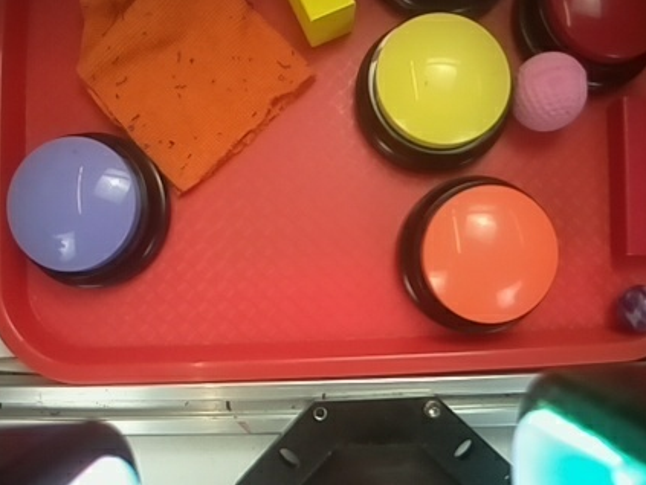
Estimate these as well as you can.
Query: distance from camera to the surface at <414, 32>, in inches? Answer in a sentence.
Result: Looking through the camera, the surface at <414, 32> is about 10.6 inches away.
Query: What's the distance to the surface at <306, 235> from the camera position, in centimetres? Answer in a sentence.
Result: From the viewpoint of this photo, the surface at <306, 235> is 29.2 centimetres away.
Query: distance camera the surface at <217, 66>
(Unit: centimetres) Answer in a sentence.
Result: The distance from the camera to the surface at <217, 66> is 29.7 centimetres.
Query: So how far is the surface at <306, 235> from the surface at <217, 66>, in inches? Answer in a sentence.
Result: The segment joining the surface at <306, 235> and the surface at <217, 66> has a length of 4.4 inches.
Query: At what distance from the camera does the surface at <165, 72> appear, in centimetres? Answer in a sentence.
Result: The z-distance from the camera to the surface at <165, 72> is 29.5 centimetres.
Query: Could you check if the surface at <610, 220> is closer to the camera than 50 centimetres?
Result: yes
